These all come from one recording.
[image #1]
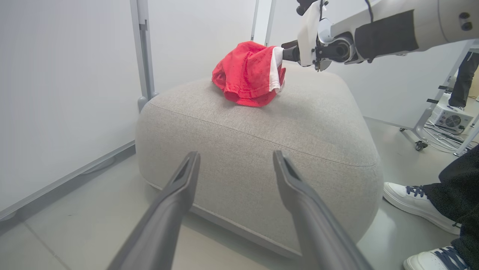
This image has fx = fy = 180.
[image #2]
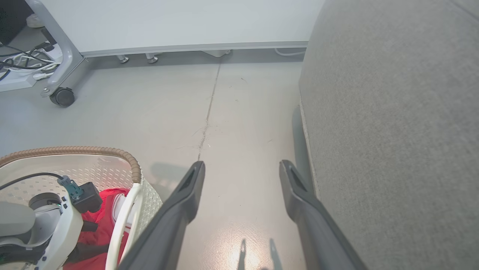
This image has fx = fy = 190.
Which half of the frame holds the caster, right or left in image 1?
Right
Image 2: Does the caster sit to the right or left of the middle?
Left
